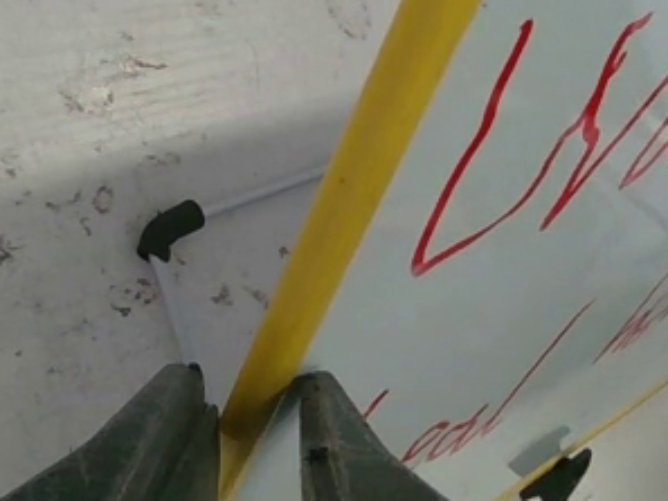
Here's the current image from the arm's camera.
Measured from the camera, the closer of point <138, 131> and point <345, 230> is point <345, 230>.
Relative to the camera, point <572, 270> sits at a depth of 20.9 cm.
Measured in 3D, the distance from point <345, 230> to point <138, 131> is 21.4 cm.
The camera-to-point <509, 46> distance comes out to 11.3 cm.
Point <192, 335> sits 32.6 cm from the camera.
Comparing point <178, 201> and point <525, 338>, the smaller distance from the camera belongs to point <525, 338>.
